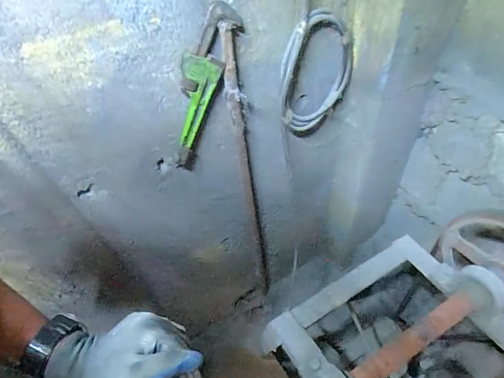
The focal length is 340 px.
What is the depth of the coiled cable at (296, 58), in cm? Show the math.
Opposite edges: (312, 10), (312, 133)
True span parallel to the image plane: about 25.6 cm
Span in the image = 133 - 10 = 123 px
Depth = focal length * true span / span in the image = 340 * 25.6 / 123 = 70.8 cm
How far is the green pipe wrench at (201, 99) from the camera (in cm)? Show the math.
Opposite edges: (195, 54), (189, 168)
True span parallel to the image plane: about 21.1 cm
Span in the image = sqrt((195 - 189)^2 + (168 - 54)^2) = 114 px
Depth = focal length * true span / span in the image = 340 * 21.1 / 114 = 62.9 cm
